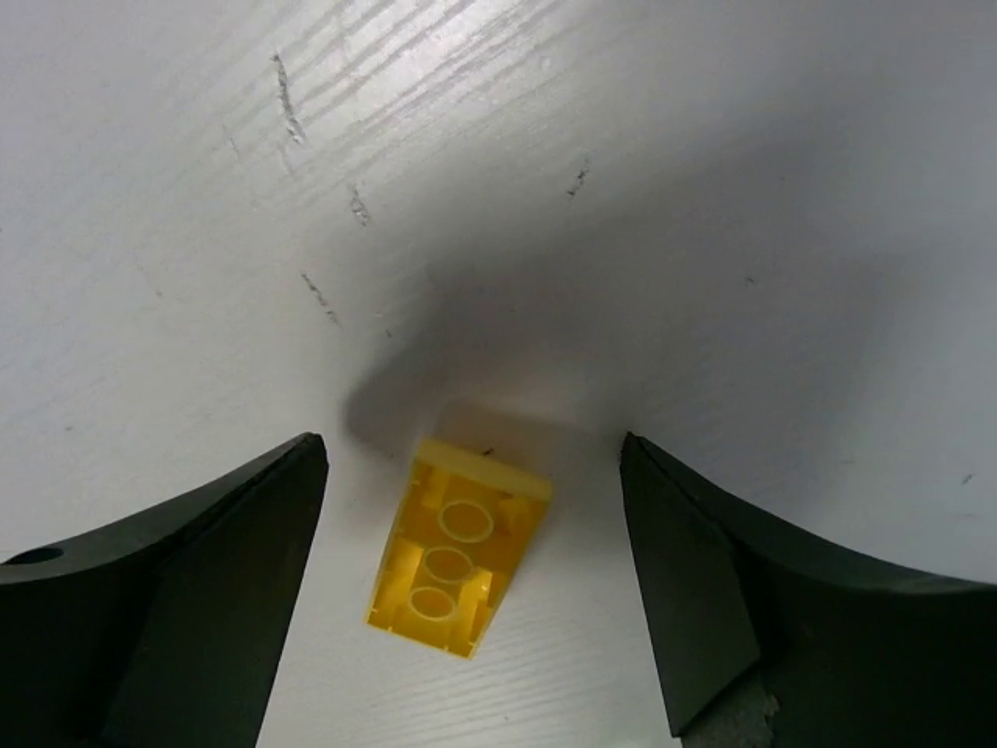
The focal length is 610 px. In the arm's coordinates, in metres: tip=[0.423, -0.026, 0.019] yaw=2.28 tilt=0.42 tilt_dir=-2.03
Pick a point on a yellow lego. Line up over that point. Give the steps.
Yellow lego: pixel (472, 510)
Where the gripper would land: (473, 451)
Gap right in the image ≈ 0.003 m
Gap up in the image ≈ -0.005 m
Image right, in the arm's axes = (cos(yaw), sin(yaw)) = (cos(2.28), sin(2.28)) = (-0.651, 0.759)
Image up, in the arm's axes = (-sin(yaw), cos(yaw)) = (-0.759, -0.651)
Move = gap right × image right + gap up × image up = 0.003 × (-0.651, 0.759) + (-0.005) × (-0.759, -0.651) = (0.002, 0.006) m
Target = tip + move = (0.423, -0.026) + (0.002, 0.006) = (0.425, -0.020) m
Length of the move = √(0.002² + 0.006²) = 0.006 m
Lined up already (within 0.02 m)? 0.006 < 0.02, so yes
